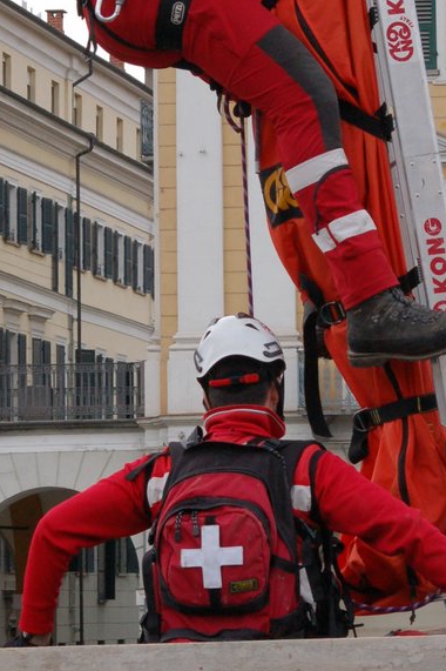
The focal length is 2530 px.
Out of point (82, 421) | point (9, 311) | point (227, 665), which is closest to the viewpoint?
point (227, 665)

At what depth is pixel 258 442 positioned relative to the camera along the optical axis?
5.66 m

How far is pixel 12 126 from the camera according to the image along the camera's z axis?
60959mm

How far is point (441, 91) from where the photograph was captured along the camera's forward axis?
3644 cm

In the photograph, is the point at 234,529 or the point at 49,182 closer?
the point at 234,529

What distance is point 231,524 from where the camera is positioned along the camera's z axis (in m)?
5.46

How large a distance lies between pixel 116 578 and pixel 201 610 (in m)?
55.9

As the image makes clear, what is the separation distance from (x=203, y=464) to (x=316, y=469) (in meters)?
0.26

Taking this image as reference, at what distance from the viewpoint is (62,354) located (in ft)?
212

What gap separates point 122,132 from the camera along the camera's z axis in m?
73.4

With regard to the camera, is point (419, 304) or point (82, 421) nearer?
point (419, 304)

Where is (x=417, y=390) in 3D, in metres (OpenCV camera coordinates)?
(0.50, 0.14, 6.56)

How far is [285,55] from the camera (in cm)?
625

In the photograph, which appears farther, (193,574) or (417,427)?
(417,427)

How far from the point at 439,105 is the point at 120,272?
1296 inches

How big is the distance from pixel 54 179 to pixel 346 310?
58.0 metres

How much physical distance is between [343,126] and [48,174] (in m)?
57.5

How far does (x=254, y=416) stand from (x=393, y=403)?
87 cm

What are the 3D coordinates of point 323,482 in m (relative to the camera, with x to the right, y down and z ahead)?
(0.22, 0.32, 5.55)

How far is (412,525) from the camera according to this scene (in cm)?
549

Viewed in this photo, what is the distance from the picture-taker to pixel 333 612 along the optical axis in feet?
18.5

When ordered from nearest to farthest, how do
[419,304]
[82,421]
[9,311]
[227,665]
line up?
[227,665] → [419,304] → [82,421] → [9,311]

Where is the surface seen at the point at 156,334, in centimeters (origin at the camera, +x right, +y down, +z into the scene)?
(-98, -2, 3748)
